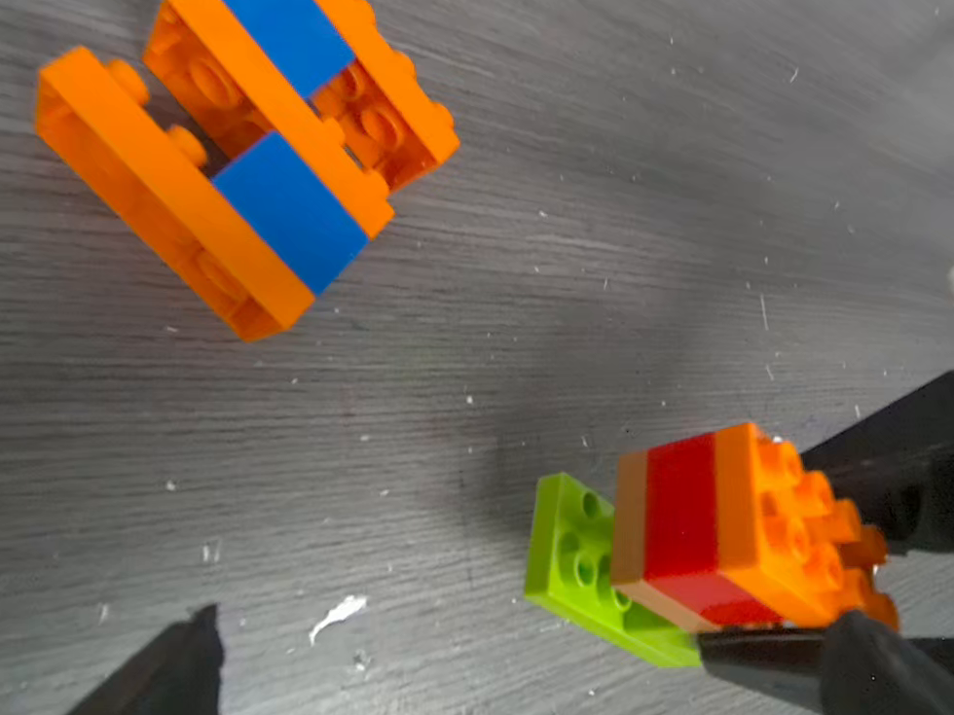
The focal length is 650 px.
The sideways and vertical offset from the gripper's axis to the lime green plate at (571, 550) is 1.6 cm to the right and 3.9 cm down.
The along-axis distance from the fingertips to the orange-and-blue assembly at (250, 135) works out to 9.3 cm.
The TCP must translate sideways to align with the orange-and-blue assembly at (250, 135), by 6.1 cm to the left.
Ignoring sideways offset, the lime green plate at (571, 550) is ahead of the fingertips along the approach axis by 5.6 cm.
